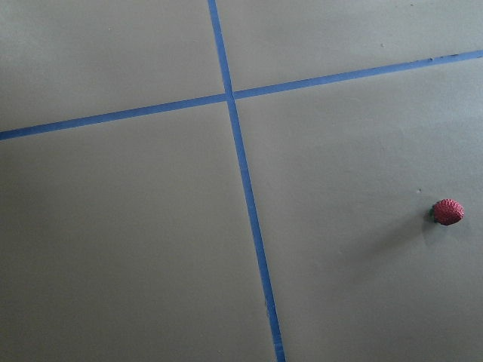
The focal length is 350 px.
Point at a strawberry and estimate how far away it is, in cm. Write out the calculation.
Pixel: (447, 211)
Opposite edges: (447, 199), (447, 225)
Span in pixels = 225 − 199 = 26 px
Real span ≈ 3.0 cm
Depth = focal length × real span ÷ span in pixels = 350 × 3.0 ÷ 26 = 40.4 cm
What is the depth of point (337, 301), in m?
0.41
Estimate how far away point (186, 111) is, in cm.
43.2
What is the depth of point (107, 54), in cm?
43.7
